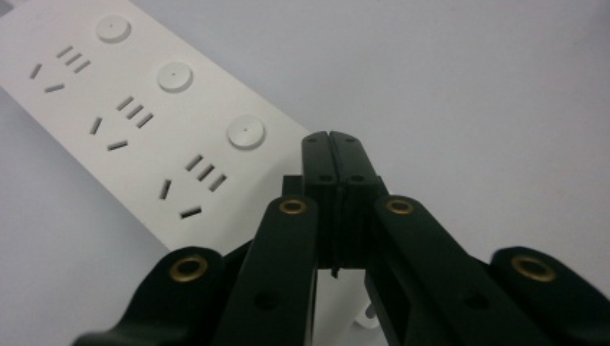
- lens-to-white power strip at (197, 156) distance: 12.2 centimetres
